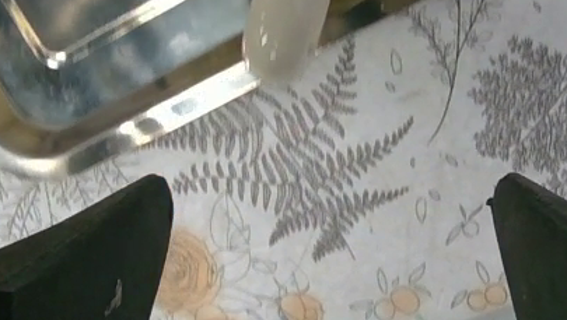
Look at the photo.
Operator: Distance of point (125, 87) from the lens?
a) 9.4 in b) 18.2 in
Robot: a
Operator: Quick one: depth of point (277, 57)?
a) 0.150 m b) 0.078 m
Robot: a
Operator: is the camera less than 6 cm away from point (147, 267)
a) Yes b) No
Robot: b
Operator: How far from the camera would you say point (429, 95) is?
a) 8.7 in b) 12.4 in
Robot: a
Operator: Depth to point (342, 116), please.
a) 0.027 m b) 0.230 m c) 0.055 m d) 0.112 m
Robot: b
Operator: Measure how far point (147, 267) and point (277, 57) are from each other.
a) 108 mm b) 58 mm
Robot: b
